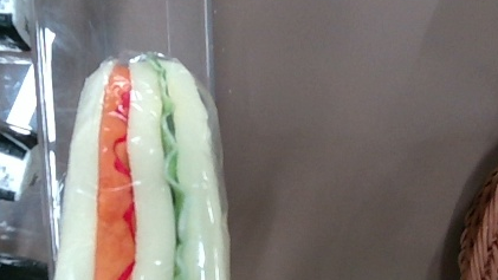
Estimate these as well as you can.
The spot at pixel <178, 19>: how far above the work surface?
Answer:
0.0 centimeters
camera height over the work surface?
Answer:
35.1 centimeters
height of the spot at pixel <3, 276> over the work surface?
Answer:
12.8 centimeters
